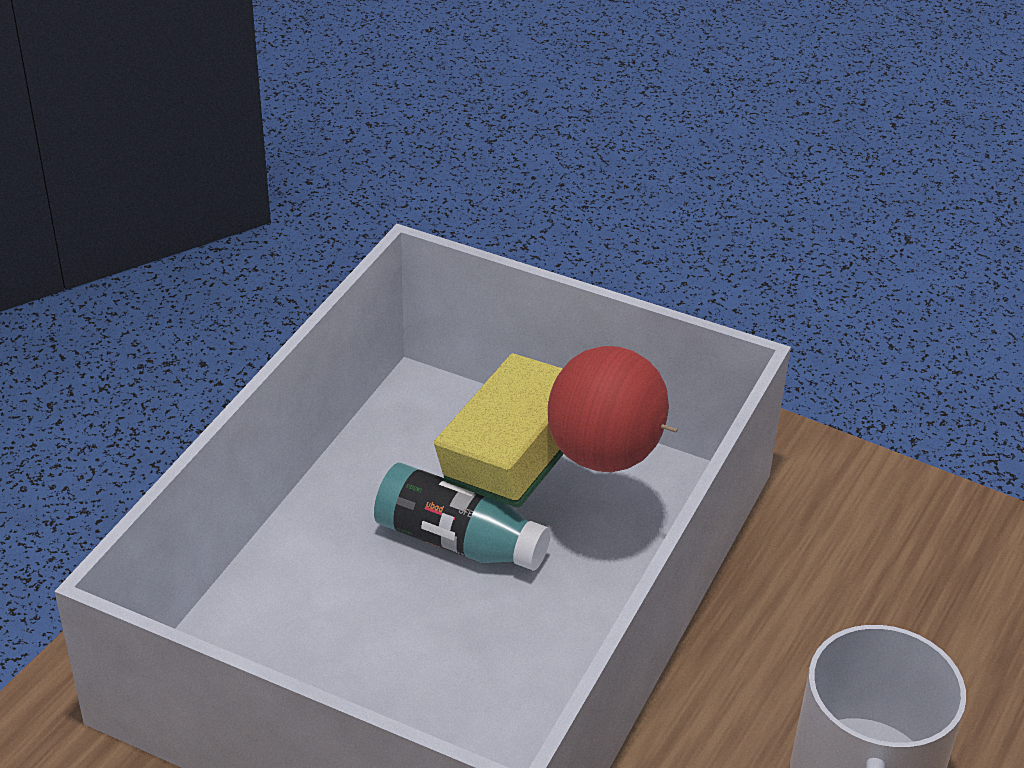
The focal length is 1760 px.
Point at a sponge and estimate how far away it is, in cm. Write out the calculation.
Position in the image: (503, 434)
Endpoints: (464, 488), (553, 381)
Size in pixels = sqrt((553 - 464)**2 + (488 - 381)**2) = 139 px
Real size ~ 9.2 cm
Depth = focal length * real size / size in pixels = 1760 * 9.2 / 139 = 116.5 cm
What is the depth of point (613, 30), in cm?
324.3
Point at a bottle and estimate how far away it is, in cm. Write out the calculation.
Position in the image: (458, 519)
Endpoints: (379, 489), (546, 551)
Size in pixels = sqrt((546 - 379)**2 + (551 - 489)**2) = 178 px
Real size ~ 11.9 cm
Depth = focal length * real size / size in pixels = 1760 * 11.9 / 178 = 117.7 cm
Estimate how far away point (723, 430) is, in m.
1.23
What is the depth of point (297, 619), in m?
1.14
